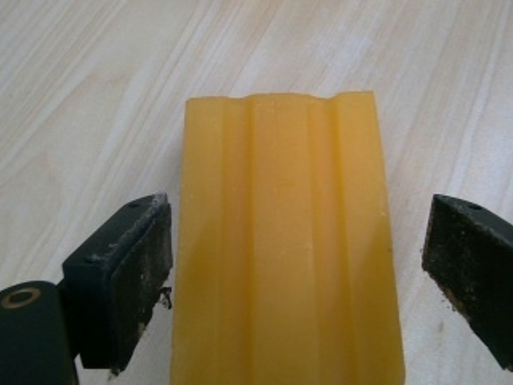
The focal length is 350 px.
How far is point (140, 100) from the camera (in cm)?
16.6
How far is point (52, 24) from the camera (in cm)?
18.1
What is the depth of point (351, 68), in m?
0.165
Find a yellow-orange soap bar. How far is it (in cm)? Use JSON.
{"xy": [286, 308], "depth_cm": 10.7}
